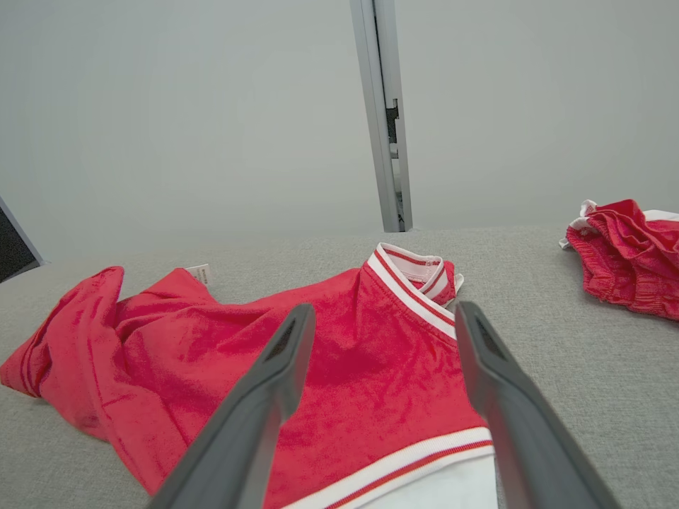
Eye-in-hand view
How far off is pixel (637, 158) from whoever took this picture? approx. 57.2 cm
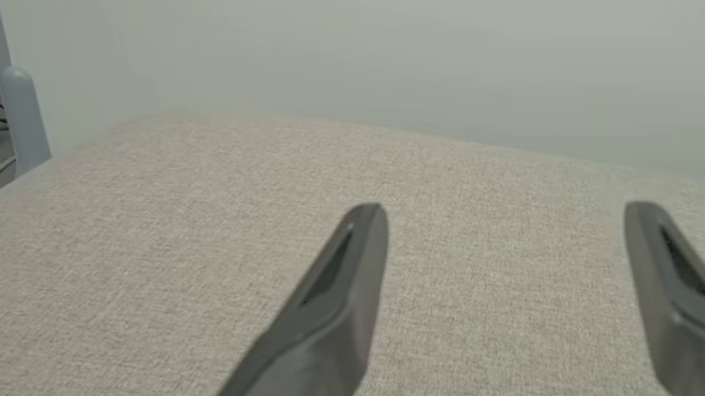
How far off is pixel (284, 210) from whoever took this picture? approx. 37.2 cm
